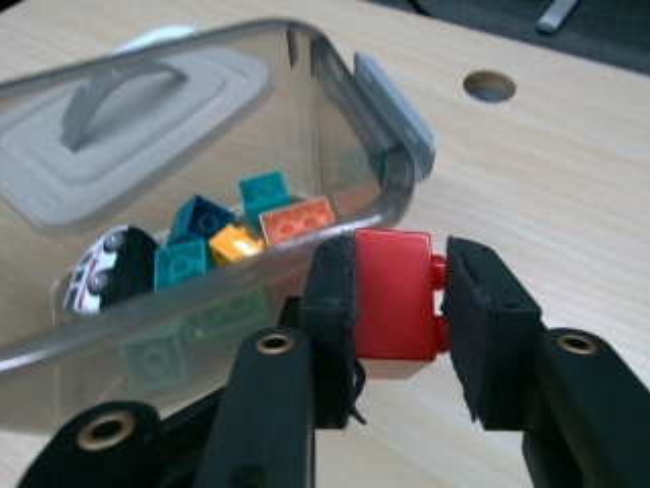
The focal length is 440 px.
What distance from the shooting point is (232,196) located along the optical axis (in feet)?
1.16

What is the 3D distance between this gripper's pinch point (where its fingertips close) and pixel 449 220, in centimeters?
22.5

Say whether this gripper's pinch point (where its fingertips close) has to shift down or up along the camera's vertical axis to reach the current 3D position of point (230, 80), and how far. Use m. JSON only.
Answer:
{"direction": "up", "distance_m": 0.106}

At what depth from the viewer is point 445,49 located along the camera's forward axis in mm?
443

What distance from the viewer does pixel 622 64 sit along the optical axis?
55.24 inches

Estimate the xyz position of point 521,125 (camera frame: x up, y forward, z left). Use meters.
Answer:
(0.104, 0.372, -0.172)

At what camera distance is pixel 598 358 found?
0.208 ft

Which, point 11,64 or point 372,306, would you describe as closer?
point 372,306

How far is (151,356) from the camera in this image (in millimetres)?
197

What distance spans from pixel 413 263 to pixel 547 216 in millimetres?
247

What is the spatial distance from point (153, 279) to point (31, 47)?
372 millimetres

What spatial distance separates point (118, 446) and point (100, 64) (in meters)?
0.24

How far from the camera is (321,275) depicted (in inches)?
3.48

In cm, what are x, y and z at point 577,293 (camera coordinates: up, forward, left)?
(-3.3, 27.9, -16.8)

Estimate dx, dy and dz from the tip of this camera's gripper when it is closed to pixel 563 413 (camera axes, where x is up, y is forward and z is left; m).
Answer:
(-0.017, -0.053, -0.014)

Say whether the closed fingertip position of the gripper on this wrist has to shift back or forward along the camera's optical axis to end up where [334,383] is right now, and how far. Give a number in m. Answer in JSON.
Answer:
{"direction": "back", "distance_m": 0.033}

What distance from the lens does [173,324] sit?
18.1cm

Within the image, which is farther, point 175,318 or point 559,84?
point 559,84

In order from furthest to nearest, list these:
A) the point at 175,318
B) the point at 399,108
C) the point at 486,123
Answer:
the point at 486,123 > the point at 399,108 > the point at 175,318

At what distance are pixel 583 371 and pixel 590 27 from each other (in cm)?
192.1

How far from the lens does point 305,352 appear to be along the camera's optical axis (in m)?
0.07

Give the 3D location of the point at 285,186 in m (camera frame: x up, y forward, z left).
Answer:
(0.041, 0.320, 0.028)

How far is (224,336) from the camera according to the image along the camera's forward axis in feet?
0.69

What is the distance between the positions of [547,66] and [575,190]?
0.16 meters

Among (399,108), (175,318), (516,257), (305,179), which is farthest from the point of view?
(305,179)

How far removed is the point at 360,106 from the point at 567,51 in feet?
5.28
